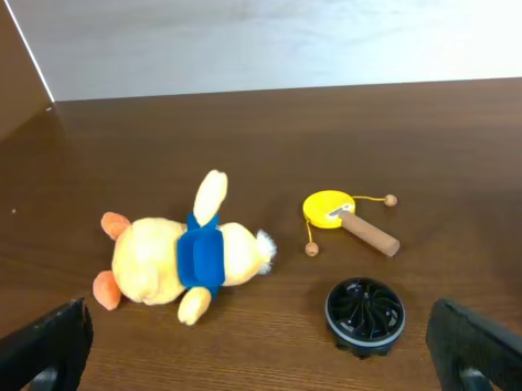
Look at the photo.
Prompt: Would it be a mistake to describe the plush @ column 192, row 257 as being to the right of the yellow disc @ column 325, row 201 in this photo?
Response: Yes

Prompt: Is pulling the yellow disc @ column 325, row 201 to the right in the photo a way to move it away from the plush @ column 192, row 257?
Response: Yes

